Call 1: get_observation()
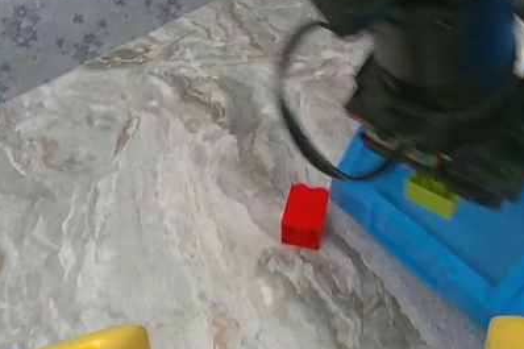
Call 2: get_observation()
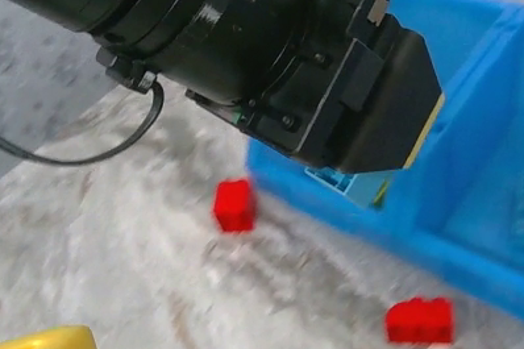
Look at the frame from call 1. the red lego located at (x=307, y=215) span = 4.9 centimetres
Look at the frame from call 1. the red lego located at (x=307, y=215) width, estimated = 3.3 centimetres
